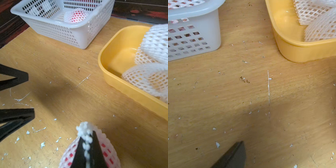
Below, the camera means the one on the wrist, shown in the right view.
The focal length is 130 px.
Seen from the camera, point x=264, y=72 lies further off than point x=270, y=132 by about 41mm.
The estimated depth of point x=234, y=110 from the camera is 224mm.
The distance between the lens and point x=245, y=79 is 242mm.
